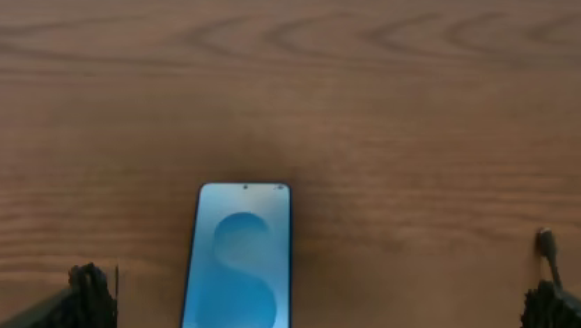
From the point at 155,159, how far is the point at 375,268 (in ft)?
0.665

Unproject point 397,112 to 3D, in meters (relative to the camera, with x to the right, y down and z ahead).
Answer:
(0.104, -0.050, 0.430)

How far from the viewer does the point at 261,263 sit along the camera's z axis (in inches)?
13.22

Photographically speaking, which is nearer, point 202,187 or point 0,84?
point 202,187

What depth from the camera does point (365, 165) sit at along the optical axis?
39.6 centimetres

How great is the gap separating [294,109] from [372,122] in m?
0.074

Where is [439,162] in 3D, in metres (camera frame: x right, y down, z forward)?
(0.135, -0.001, 0.401)

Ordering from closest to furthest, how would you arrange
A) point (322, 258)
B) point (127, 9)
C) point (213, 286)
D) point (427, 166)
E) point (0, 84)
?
point (213, 286) → point (322, 258) → point (427, 166) → point (0, 84) → point (127, 9)

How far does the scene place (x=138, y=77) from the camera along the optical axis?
1.442 ft

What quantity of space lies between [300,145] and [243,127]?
0.179ft

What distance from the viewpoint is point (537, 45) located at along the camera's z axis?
493 millimetres

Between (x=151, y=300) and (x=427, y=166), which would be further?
(x=427, y=166)

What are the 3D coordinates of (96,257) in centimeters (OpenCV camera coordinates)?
(-14.2, 6.8, 34.4)

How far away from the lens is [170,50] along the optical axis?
460 millimetres

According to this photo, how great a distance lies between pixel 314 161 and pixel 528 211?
7.47 inches

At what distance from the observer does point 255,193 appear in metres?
0.367

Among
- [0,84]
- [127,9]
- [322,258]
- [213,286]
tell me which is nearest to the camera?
[213,286]

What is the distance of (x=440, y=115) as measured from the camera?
0.430 metres

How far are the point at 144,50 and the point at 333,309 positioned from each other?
0.309 meters

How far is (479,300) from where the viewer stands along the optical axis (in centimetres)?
33.4

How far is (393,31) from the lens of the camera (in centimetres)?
49.3

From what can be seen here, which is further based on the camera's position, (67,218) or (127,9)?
(127,9)

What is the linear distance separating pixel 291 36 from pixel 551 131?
0.279 metres
